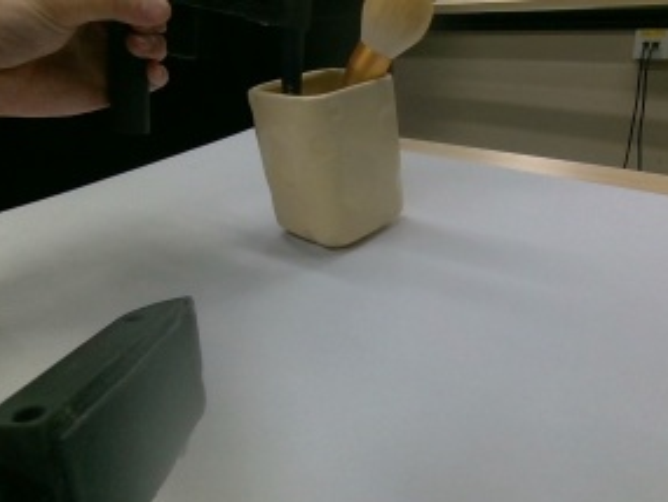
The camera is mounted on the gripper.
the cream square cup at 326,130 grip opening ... 10 centimetres
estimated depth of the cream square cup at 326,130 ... 32 centimetres
